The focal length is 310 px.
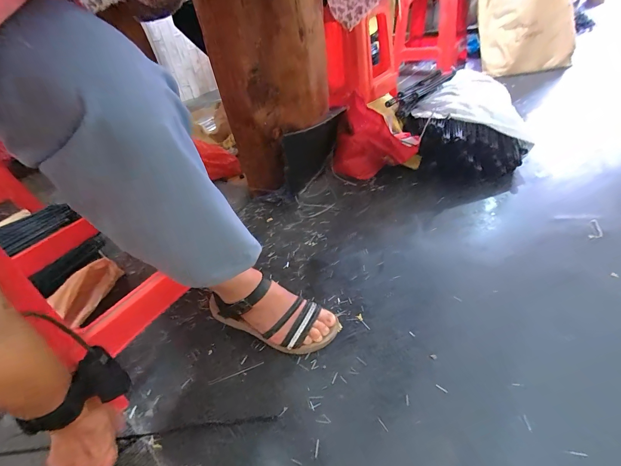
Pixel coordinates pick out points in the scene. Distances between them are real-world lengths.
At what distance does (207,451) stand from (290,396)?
0.135 m

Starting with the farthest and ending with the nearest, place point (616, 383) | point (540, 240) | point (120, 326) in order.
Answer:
point (540, 240), point (616, 383), point (120, 326)

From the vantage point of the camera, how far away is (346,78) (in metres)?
1.218

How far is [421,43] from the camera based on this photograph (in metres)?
1.878

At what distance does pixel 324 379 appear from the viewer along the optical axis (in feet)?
1.620

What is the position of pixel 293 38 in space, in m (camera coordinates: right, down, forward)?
(-0.040, -0.458, 0.717)

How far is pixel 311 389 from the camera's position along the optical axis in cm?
48.5

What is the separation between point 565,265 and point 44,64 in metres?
0.913

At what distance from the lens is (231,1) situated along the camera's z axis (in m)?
0.657

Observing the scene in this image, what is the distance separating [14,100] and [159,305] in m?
0.391

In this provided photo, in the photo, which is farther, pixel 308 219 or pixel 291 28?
pixel 308 219

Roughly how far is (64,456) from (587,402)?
3.011 feet

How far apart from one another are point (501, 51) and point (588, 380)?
5.187 ft

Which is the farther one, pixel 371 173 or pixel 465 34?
pixel 465 34

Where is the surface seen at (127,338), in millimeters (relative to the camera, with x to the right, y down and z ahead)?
(-283, 163, 472)

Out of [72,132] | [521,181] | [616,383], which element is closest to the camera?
[72,132]

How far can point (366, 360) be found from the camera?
0.516 m

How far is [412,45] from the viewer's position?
6.291 ft

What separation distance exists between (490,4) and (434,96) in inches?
43.31

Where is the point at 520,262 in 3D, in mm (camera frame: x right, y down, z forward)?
(510, 72, 740)

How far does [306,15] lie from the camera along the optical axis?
70.3 centimetres

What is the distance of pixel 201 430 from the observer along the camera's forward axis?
45.9cm

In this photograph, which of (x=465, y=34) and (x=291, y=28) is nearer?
(x=291, y=28)
